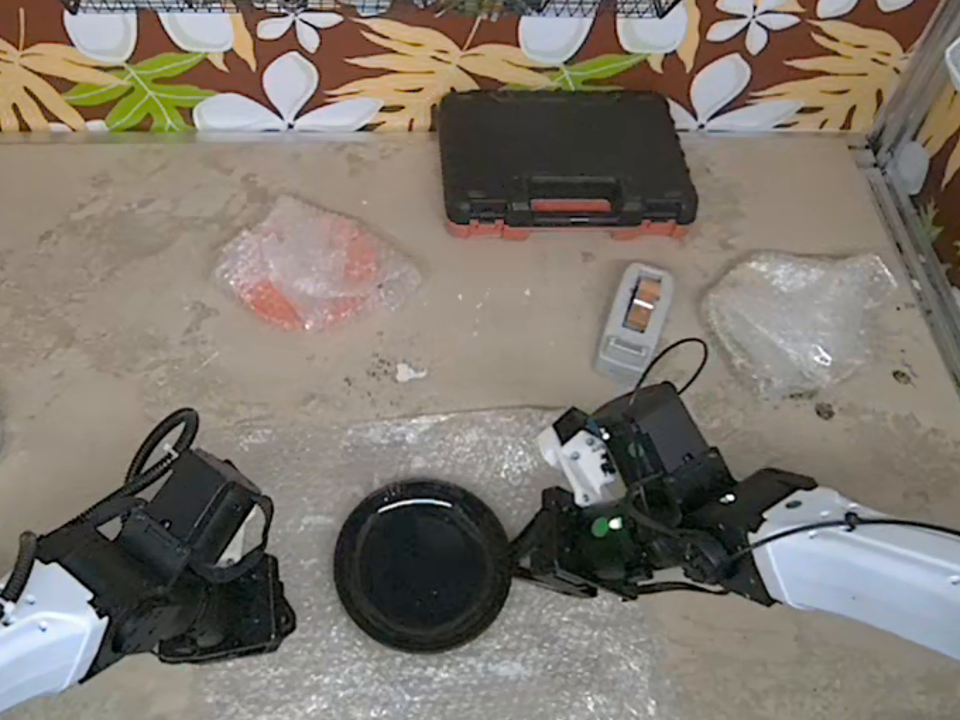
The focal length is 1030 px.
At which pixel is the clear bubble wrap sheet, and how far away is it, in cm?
(301, 264), 105.3 cm
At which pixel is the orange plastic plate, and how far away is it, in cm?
(314, 276), 103.8 cm
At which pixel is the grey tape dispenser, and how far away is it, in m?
(636, 322), 1.020 m
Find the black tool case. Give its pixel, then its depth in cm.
(514, 161), 117.6 cm
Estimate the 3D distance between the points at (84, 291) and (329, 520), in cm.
36.6
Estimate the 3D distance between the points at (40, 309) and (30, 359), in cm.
6.2
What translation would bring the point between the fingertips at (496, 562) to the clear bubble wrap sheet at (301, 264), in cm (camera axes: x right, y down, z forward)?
-17.1, -24.7, 18.3
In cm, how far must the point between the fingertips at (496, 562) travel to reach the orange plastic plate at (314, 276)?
32.9
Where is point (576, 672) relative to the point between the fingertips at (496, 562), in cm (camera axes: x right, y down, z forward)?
6.3, 8.5, -1.9
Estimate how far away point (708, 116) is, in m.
1.250
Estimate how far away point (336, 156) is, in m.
1.221
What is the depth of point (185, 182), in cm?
119.5
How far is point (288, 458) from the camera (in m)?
0.966
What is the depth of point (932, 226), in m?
1.193
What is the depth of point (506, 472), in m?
0.946
